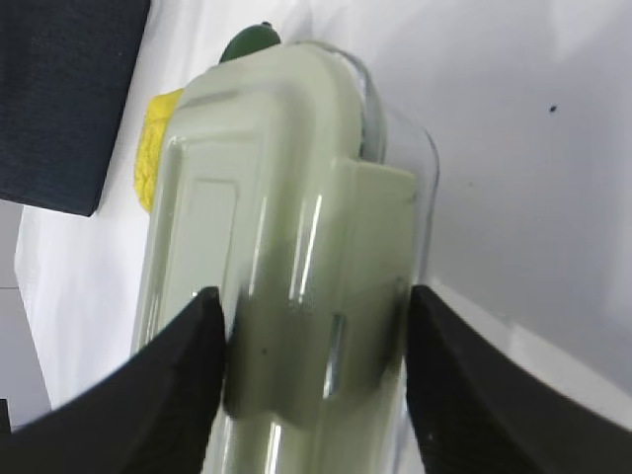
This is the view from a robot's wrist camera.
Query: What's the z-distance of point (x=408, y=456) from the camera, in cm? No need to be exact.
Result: 15 centimetres
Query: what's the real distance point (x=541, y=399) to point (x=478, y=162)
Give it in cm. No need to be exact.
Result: 8 centimetres
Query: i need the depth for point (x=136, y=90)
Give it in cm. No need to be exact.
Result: 37 centimetres
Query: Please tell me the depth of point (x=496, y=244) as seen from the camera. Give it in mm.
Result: 129 millimetres
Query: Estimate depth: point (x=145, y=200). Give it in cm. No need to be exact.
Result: 23 centimetres
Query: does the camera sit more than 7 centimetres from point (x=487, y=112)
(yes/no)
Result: yes
